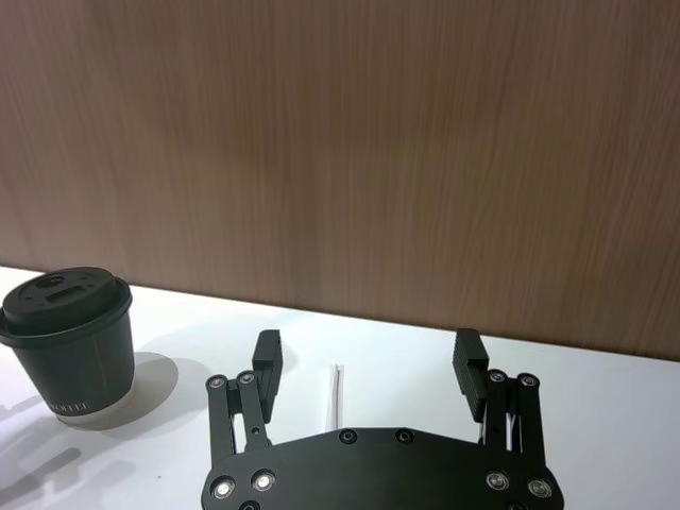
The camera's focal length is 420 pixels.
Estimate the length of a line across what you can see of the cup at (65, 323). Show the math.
Actual span ≈ 12.1 cm
Edge pixels: (64, 268), (69, 423)
Apparent span = sqrt((69 - 64)^2 + (423 - 268)^2) = 155 px
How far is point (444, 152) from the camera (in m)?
0.37
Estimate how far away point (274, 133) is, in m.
0.40
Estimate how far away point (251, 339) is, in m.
0.43
